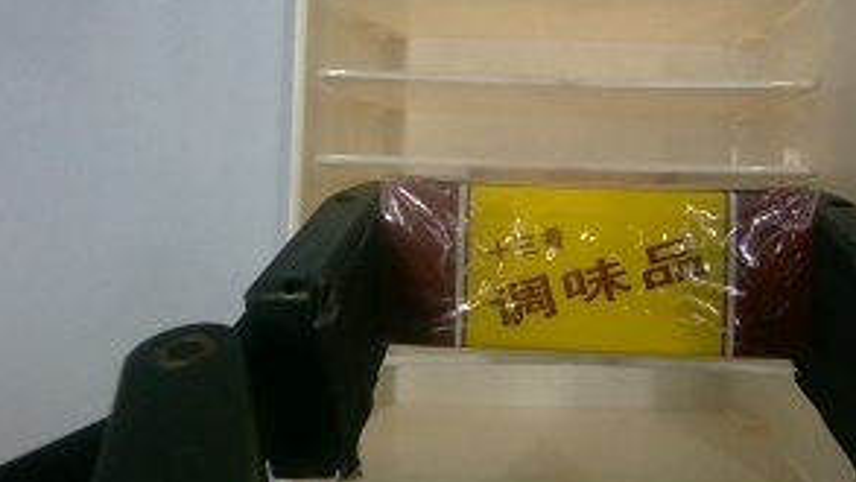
Length of the cellophane-wrapped red-and-yellow seasoning box in centimetres?
5.5
Set the gripper width for the cellophane-wrapped red-and-yellow seasoning box: how wide is it in centimetres?
2.1
